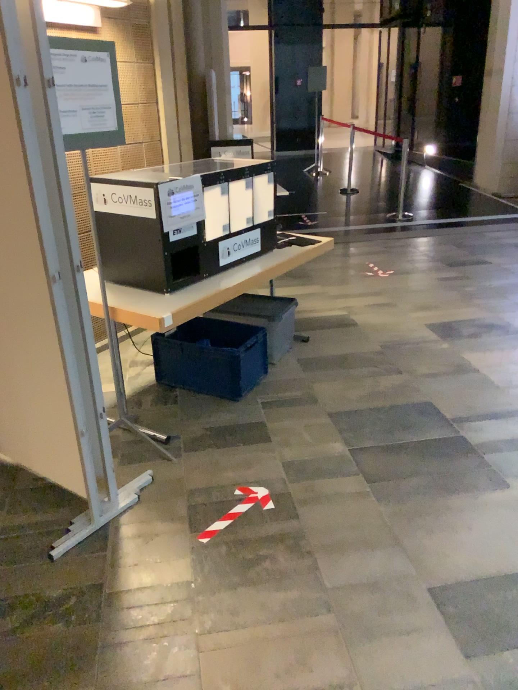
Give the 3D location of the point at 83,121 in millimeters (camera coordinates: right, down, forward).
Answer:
(-689, -856, 2262)

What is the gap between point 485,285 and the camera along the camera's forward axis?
196 inches

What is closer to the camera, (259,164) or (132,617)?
(132,617)

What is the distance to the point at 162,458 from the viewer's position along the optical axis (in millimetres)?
2748

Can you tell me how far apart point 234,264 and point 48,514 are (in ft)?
5.14

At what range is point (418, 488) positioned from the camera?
247 centimetres

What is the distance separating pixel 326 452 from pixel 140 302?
1.13 m

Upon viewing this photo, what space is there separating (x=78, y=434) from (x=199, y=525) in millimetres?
604

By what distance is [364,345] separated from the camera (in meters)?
3.91

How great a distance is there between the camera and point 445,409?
307cm

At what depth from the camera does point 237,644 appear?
1792mm

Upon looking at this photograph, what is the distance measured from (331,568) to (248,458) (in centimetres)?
78

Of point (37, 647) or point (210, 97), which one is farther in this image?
point (210, 97)

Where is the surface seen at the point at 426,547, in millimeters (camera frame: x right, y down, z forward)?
(630, 785, 2139)

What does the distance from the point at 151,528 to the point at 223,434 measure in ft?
2.45

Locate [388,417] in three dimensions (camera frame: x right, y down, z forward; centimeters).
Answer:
(69, 42, 302)

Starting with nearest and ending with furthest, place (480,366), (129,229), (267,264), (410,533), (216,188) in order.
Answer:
1. (410,533)
2. (129,229)
3. (216,188)
4. (267,264)
5. (480,366)

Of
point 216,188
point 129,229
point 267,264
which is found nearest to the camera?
point 129,229

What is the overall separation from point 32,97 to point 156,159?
2.47m

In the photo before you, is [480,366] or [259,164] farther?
[480,366]

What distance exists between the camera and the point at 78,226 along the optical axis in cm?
276

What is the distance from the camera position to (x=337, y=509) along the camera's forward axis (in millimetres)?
2361

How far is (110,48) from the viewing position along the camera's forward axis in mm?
2303
